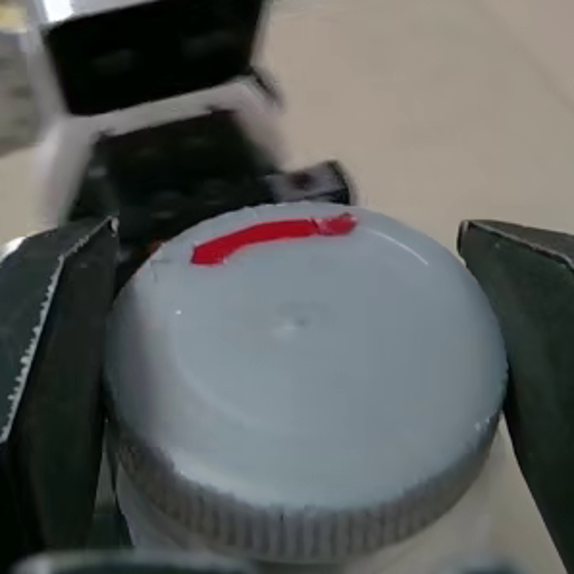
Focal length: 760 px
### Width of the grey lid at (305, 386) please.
~4.4 centimeters.

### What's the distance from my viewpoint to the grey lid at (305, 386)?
~8.2 centimeters.

